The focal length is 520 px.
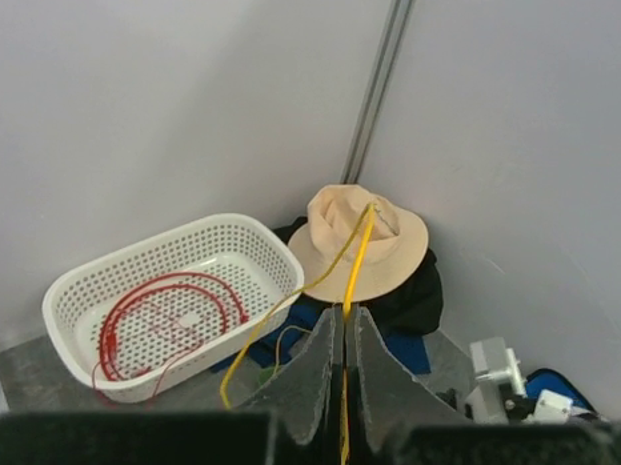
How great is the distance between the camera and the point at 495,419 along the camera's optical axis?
1.052ft

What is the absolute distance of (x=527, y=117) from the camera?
0.79 meters

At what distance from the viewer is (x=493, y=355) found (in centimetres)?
34.5

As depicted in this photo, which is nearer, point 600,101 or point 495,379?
point 495,379

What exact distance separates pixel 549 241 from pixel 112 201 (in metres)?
0.68

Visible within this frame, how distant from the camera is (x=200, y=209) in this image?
916 mm

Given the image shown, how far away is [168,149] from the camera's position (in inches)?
31.46

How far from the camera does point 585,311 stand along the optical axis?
79.4 cm

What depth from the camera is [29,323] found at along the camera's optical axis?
0.82 metres

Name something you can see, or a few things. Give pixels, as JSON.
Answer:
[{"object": "yellow cable", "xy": [349, 291]}]

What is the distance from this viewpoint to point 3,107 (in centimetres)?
62.1

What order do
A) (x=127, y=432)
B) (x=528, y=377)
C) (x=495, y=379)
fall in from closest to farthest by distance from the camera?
(x=127, y=432) → (x=495, y=379) → (x=528, y=377)

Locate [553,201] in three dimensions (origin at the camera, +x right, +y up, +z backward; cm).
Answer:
(38.1, 4.8, -79.0)

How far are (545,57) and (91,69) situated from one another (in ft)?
2.02

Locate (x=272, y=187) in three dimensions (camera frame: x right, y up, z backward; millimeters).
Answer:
(-70, 85, -999)

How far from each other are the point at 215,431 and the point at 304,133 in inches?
37.49

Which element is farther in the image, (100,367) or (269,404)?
(100,367)

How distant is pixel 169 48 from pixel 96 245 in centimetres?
32.0
